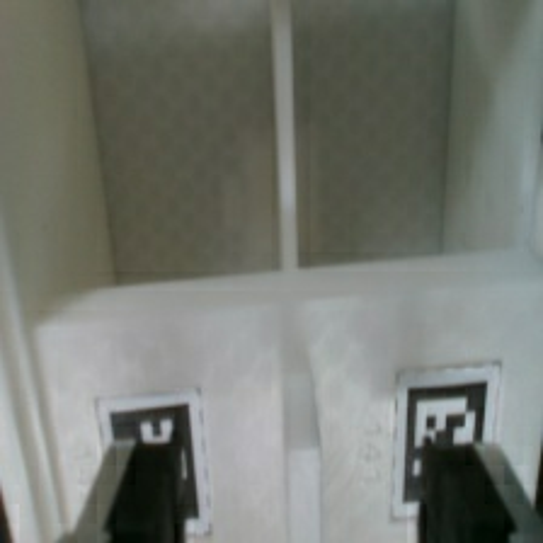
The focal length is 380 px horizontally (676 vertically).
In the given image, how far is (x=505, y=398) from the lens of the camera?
0.314 feet

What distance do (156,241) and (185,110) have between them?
1.15 inches

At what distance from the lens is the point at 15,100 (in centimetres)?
8.9

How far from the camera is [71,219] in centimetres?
11.2

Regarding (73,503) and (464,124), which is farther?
(464,124)

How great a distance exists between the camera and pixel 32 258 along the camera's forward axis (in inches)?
3.61

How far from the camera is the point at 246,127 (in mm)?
133

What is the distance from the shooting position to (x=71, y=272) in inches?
4.32

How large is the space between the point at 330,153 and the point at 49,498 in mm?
102

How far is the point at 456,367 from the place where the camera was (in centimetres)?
9.3

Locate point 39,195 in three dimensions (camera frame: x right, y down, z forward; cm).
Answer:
(-5.9, -1.0, 9.7)

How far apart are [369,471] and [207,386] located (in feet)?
0.142

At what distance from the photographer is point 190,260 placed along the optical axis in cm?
14.2

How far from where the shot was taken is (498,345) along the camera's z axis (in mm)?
93

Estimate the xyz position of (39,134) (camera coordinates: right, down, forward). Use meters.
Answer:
(-0.060, -0.019, 0.098)

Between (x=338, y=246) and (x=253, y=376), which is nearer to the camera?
(x=253, y=376)

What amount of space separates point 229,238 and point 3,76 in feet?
0.240

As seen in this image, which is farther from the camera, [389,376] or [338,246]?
[338,246]

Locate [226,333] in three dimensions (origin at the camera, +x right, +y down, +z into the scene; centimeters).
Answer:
(-1.1, 0.9, 9.0)
